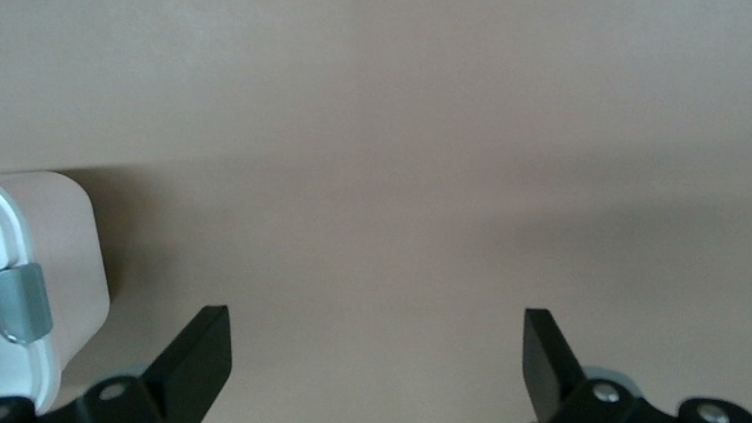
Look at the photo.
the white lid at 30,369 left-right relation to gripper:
Left.
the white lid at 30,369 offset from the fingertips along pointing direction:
25 cm.
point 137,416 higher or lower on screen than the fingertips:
Lower.
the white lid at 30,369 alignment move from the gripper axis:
Left 32 cm / down 17 cm.
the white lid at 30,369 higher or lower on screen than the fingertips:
Lower.
